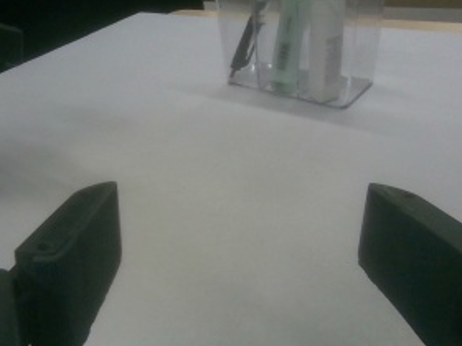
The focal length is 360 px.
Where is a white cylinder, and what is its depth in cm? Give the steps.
Location: (330, 71)
Opposite edges: (311, 41), (342, 42)
Apparent span = √((342 − 311)² + (42 − 41)²) = 31 px
True span ≈ 2.3 cm
Distance from the camera = focal length × true span / apparent span = 360 × 2.3 / 31 = 26.7 cm
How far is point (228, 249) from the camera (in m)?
0.200
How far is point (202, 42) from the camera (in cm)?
47.5
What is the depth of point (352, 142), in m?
0.258
